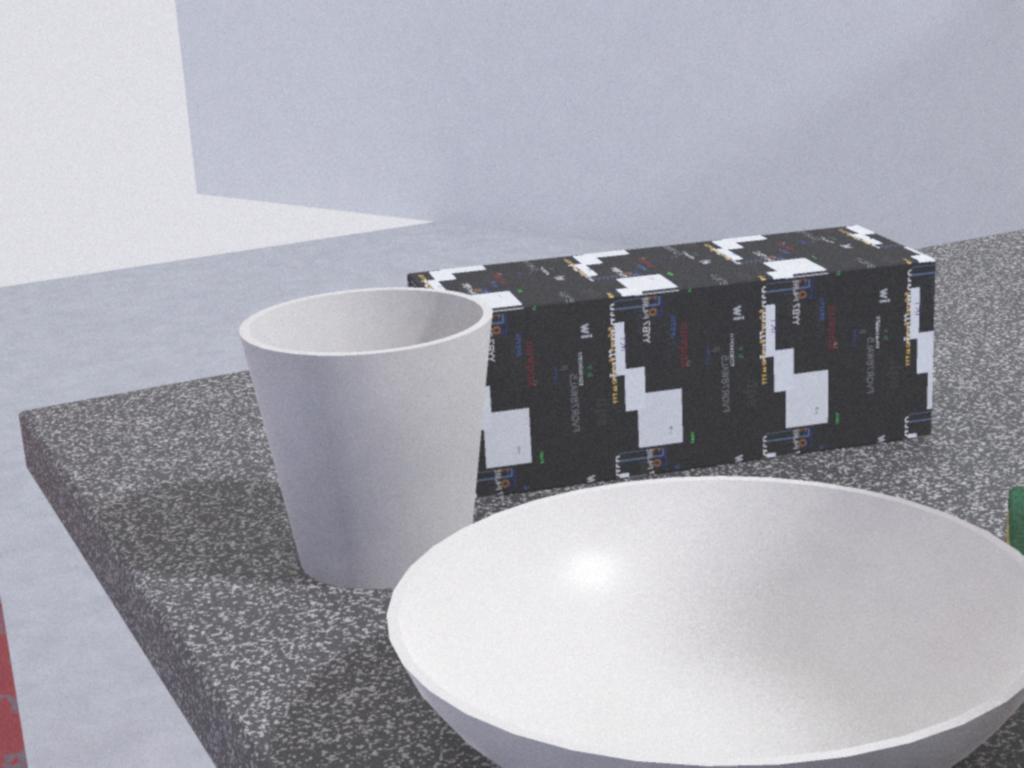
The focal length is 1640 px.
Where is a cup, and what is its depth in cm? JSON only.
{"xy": [372, 423], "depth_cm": 52.1}
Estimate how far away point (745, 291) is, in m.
0.62
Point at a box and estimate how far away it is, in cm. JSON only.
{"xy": [698, 355], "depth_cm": 62.6}
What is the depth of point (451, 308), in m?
0.58
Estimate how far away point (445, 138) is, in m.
5.15
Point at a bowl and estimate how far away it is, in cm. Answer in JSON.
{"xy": [717, 629], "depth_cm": 48.8}
